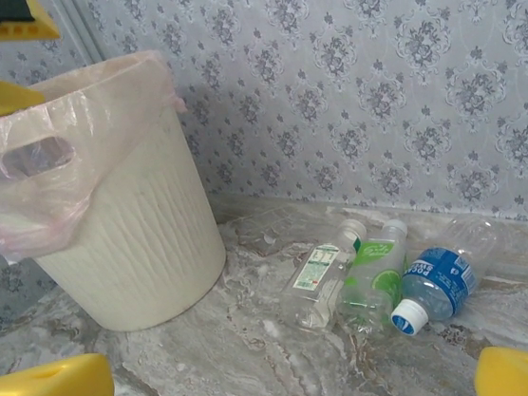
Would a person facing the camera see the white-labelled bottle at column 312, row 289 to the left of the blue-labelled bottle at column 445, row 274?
no

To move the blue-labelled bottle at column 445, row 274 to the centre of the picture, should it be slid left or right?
left

